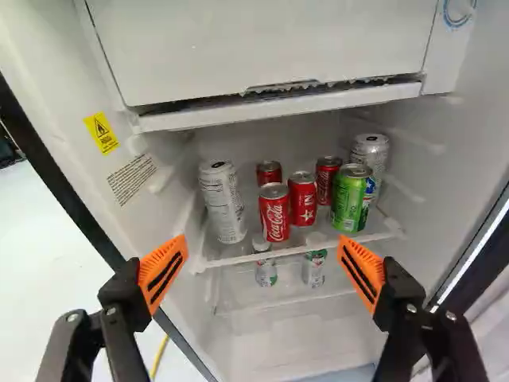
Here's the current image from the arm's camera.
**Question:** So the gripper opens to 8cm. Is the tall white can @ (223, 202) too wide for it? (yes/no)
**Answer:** no

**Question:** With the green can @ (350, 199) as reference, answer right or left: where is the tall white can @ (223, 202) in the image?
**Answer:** left

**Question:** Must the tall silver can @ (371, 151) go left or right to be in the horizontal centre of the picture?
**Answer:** left

